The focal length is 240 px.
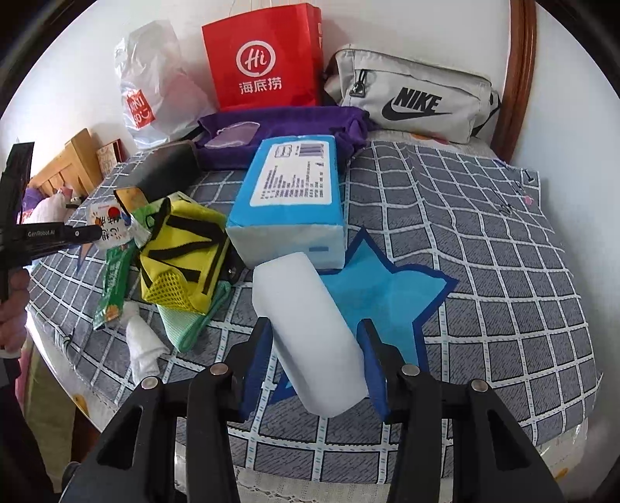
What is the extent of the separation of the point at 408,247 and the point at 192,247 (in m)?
0.194

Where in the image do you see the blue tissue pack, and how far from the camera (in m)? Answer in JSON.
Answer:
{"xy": [291, 201], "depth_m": 0.177}

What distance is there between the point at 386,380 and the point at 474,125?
602mm

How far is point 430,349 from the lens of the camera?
152 mm

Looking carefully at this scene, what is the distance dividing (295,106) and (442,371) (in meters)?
0.500

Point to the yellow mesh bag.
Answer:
(181,255)

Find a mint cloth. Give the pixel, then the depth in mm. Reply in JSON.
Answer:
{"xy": [186, 321], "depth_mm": 164}

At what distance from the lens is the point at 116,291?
0.578 ft

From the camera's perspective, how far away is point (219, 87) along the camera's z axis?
0.393 m

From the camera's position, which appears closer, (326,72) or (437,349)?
(437,349)

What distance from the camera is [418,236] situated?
21.4 centimetres

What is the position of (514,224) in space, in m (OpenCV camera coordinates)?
(0.261, -0.052, 0.230)

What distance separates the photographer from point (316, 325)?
0.368 ft

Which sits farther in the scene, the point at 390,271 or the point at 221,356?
the point at 390,271

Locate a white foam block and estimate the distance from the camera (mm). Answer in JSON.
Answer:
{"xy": [310, 332], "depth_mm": 111}

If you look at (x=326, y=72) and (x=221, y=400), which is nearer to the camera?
(x=221, y=400)

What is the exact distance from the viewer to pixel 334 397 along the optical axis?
10.3 centimetres

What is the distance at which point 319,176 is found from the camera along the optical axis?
0.196 meters

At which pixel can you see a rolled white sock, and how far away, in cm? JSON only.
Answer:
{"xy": [143, 348], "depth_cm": 15.1}

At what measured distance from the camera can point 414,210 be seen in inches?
9.40

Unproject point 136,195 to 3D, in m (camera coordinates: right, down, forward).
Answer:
(-0.225, -0.086, 0.230)

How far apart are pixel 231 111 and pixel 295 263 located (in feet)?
1.604
